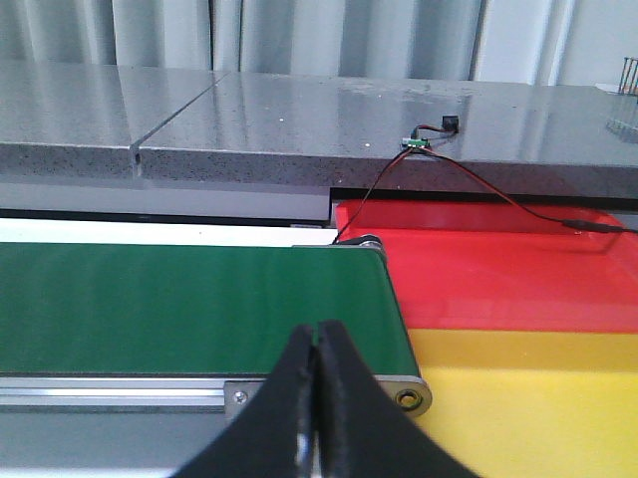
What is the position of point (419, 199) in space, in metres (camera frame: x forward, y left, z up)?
(0.589, -0.124, 0.033)

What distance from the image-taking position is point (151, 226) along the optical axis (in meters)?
0.599

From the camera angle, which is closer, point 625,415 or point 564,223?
point 625,415

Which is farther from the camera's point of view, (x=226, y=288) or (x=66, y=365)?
(x=226, y=288)

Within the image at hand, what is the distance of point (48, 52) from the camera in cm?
117.0

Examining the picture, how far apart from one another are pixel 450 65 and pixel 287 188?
2.574ft

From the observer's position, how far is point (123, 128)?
2.022 ft

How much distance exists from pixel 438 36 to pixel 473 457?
106.2 cm

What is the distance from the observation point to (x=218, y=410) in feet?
0.913

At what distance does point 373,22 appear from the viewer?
1160mm

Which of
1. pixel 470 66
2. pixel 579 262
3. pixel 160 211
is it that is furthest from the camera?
pixel 470 66

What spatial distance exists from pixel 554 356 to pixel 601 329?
0.135ft

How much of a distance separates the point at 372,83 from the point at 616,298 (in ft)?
2.250

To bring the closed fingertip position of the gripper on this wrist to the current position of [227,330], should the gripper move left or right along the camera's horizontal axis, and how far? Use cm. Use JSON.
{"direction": "left", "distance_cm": 5.8}

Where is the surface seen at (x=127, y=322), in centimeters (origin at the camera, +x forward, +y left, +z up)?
(30.9, 11.8, -5.9)

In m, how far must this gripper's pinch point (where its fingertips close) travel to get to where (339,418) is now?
0.041

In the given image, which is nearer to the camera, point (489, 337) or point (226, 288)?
point (226, 288)

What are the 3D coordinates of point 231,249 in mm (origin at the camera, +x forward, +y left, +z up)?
(396, 68, -18)

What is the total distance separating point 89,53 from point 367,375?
4.210 ft

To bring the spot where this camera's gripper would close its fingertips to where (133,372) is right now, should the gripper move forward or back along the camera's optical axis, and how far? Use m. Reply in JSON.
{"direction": "forward", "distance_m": 0.152}

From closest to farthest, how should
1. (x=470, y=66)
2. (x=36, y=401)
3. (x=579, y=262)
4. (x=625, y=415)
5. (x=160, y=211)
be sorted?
(x=36, y=401) → (x=625, y=415) → (x=579, y=262) → (x=160, y=211) → (x=470, y=66)

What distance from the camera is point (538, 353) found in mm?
377

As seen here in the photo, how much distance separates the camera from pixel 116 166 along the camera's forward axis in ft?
1.833

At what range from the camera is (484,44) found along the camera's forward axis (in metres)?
1.124

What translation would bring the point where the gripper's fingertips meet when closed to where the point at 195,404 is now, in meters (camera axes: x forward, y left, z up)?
(0.156, 0.069, -0.066)

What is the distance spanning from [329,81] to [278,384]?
3.300 feet

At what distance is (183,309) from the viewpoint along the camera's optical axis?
32.3 cm
